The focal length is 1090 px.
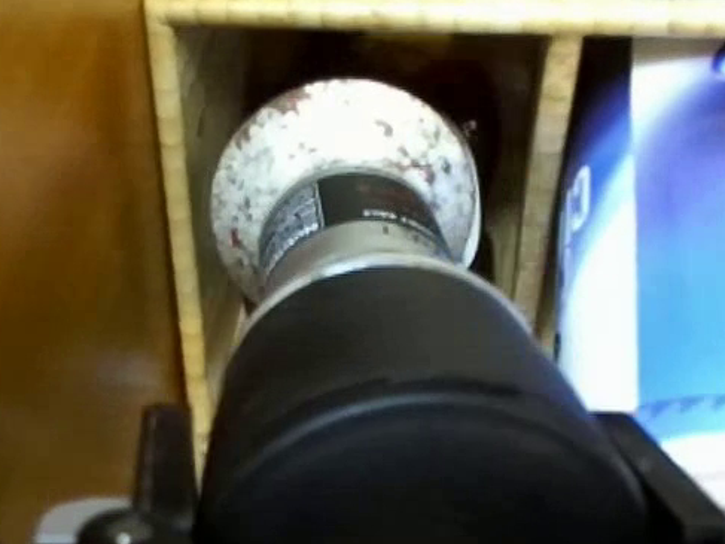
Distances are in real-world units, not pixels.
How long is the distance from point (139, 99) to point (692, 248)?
0.131 m

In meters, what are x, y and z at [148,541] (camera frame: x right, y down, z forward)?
(-0.023, 0.030, 0.116)

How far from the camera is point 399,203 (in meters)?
0.223

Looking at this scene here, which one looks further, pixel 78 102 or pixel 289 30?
pixel 289 30

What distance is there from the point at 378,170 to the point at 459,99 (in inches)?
3.94

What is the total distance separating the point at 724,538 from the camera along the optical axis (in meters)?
0.133

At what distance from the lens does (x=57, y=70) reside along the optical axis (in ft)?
0.694

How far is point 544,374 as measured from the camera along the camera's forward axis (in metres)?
0.147

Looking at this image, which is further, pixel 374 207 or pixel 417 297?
pixel 374 207

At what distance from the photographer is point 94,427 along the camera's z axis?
9.82 inches

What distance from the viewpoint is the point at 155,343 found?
0.294m

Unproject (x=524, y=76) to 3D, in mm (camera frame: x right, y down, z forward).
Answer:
(44, -54, 322)

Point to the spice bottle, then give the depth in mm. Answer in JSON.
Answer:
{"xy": [407, 371], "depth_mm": 134}

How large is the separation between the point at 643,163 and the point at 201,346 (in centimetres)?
13.1

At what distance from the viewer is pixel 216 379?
0.327 m

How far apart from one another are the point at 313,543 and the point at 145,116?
16.3 cm

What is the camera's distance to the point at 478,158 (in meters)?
0.325
